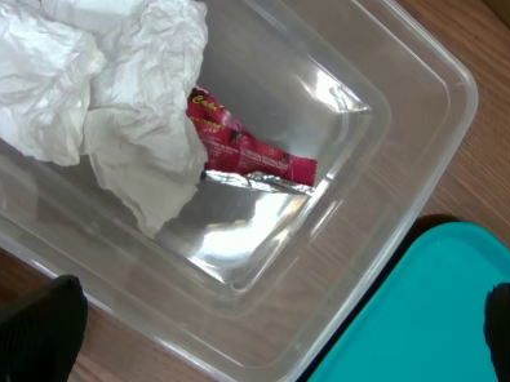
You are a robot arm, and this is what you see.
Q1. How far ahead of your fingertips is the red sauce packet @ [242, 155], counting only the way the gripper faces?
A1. 15.8 centimeters

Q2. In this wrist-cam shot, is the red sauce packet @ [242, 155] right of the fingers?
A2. No

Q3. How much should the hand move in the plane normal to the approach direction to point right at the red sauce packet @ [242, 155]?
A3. Left: 2.7 centimeters / down: 4.3 centimeters

